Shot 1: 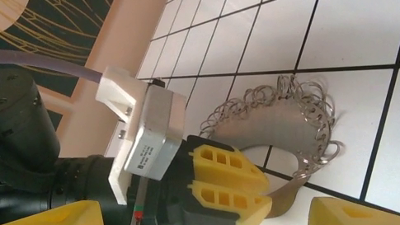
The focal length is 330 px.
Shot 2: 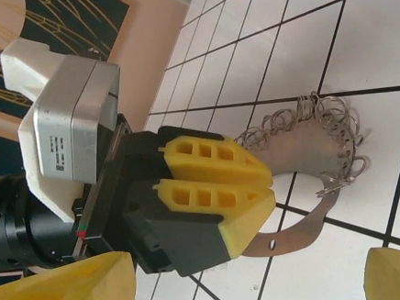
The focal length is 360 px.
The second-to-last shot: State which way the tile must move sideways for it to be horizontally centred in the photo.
left
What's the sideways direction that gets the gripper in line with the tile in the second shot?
right
